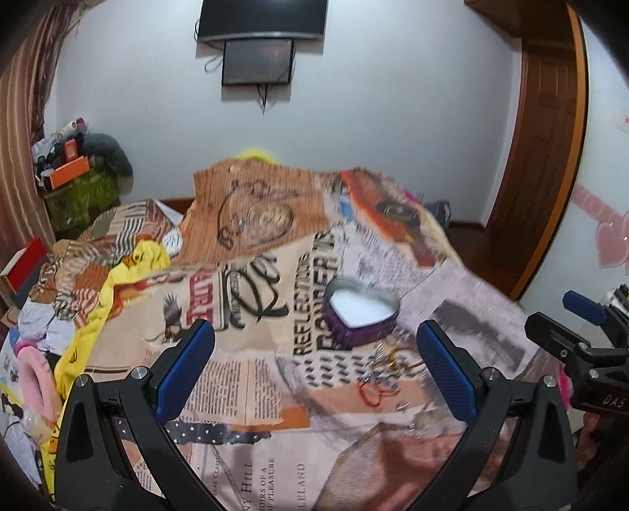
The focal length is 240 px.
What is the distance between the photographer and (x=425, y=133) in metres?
1.45

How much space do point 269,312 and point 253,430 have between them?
0.561ft

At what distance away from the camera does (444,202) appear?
1583mm

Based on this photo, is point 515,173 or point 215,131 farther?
point 515,173

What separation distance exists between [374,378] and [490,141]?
2220mm

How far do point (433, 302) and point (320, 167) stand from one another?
1.34 meters

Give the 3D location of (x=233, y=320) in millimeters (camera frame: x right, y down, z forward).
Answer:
(-112, 91, 310)

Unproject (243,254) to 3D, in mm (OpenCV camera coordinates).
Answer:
(-174, 2, 573)

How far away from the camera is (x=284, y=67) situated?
41.14 inches

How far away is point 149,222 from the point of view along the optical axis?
2.686 ft

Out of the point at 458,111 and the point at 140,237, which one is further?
the point at 458,111

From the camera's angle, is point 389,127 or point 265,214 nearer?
point 265,214

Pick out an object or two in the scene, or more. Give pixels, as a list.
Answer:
- newspaper-print bedspread (275, 464)

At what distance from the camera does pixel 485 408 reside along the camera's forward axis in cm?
4.7

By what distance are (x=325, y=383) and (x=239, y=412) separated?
0.291 ft

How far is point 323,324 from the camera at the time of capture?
0.29 meters

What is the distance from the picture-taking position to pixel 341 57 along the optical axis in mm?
1099

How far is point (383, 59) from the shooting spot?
1.12 m
